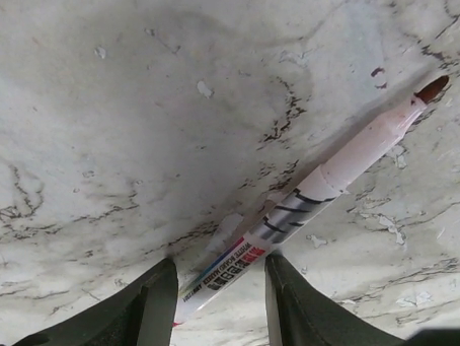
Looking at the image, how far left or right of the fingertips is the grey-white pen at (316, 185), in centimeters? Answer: right: 2.9 centimeters
